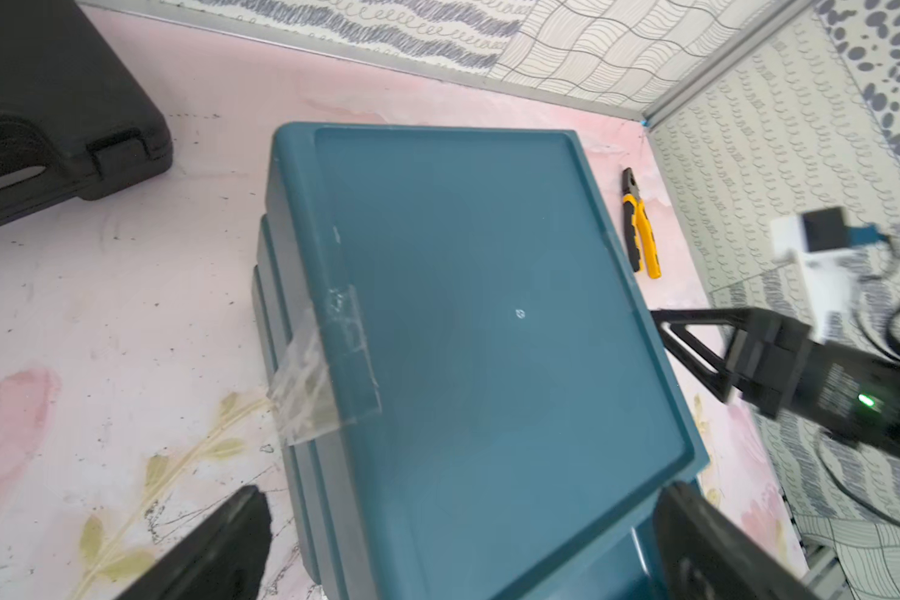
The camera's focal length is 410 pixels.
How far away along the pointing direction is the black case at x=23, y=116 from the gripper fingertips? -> around 21.8 cm
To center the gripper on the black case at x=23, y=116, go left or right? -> left
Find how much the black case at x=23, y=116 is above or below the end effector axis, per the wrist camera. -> 5.5 cm up
